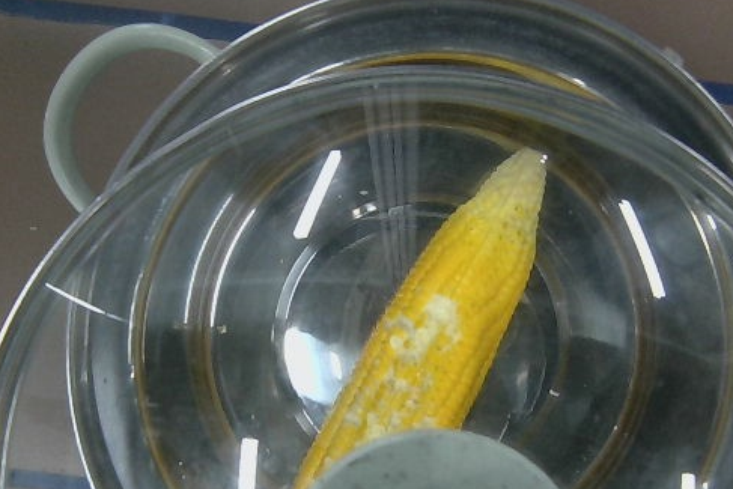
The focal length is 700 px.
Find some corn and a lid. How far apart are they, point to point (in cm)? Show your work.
Corn: pixel (425, 364), depth ≈ 26.2 cm
Lid: pixel (666, 391), depth ≈ 24.0 cm
Difference across the image ≈ 8.2 cm
Depth difference = 26.2 − 24.0 = 2.2 cm
Distance = √(difference across the image² + depth difference²) = √(8.2² + 2.2²) = 8.5 cm
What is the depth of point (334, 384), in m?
0.271
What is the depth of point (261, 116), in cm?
18.5
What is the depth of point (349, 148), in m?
0.219
